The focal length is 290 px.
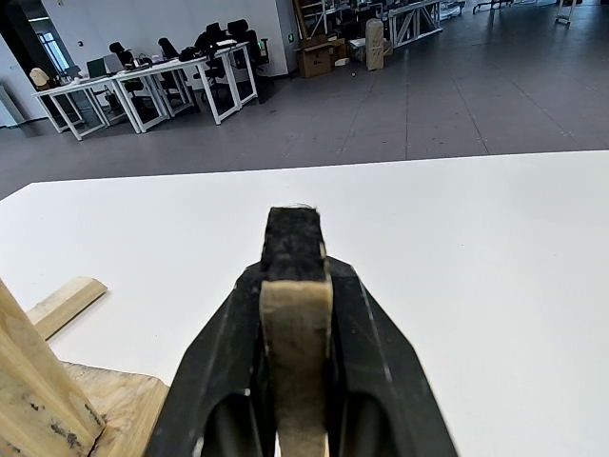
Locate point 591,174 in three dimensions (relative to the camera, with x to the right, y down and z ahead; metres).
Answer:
(0.308, -0.076, 0.304)

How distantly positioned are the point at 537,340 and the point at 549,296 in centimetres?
4.2

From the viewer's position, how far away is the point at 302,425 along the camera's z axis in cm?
7.2

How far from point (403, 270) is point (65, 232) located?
49.7cm

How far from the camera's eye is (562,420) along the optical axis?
15.3cm

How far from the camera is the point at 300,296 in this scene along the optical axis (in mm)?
57

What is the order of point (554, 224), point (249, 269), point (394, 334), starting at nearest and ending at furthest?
point (394, 334)
point (249, 269)
point (554, 224)

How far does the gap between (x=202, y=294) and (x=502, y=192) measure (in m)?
0.331

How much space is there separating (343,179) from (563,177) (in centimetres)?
24.3

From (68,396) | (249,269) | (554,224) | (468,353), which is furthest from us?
(554,224)

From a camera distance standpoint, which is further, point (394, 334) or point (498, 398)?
point (498, 398)

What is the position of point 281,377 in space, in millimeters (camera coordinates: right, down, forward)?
(-5, 29, 65)

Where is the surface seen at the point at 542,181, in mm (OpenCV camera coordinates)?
(261, -71, 313)

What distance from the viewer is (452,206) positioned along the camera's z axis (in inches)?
12.23

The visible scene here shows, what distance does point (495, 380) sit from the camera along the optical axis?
175mm

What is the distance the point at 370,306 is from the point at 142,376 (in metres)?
0.186

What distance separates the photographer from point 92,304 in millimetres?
305

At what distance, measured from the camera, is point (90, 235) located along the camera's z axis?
42.3cm

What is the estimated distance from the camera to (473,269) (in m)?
0.241

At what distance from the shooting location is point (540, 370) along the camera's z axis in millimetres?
174

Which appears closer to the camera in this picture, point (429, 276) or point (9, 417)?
point (9, 417)

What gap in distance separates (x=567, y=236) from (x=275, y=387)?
0.300 meters
